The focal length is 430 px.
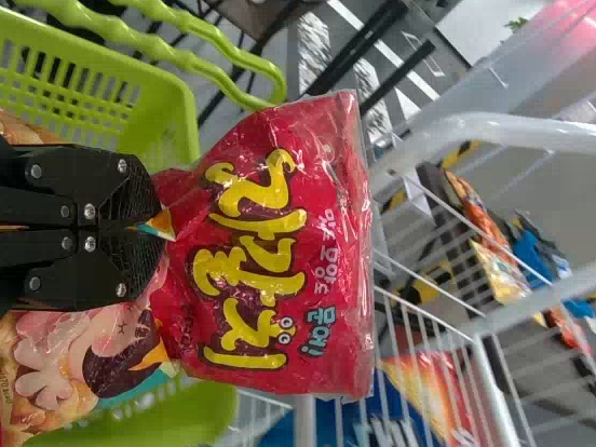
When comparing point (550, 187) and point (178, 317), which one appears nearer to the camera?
point (178, 317)

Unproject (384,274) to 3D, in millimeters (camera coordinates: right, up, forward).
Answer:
(447, -265, 2183)

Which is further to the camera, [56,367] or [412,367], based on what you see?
[412,367]

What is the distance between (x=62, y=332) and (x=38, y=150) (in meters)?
0.068

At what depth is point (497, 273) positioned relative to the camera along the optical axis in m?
1.057

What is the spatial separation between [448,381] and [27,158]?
1.302 ft

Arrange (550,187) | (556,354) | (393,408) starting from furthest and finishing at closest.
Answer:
(550,187)
(556,354)
(393,408)

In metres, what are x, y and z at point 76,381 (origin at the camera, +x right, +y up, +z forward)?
(-0.081, -0.058, 0.156)

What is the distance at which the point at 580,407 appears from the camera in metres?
1.060

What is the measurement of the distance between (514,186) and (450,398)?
158.2 cm

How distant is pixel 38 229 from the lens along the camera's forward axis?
11.6cm

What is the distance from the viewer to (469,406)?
40.0cm

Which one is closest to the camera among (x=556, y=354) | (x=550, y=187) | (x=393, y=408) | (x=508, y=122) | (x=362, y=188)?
(x=362, y=188)

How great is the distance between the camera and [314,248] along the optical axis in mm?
187

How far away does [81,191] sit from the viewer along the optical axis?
0.128m

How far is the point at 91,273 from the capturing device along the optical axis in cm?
13.1

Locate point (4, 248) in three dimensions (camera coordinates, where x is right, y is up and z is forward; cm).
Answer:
(-7.1, -0.6, 10.4)

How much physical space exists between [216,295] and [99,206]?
0.065m

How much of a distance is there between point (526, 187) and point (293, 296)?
1.808m

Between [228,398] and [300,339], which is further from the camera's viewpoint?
[228,398]

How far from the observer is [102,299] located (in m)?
0.135

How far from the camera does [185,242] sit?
176 millimetres

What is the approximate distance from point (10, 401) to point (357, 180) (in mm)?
160
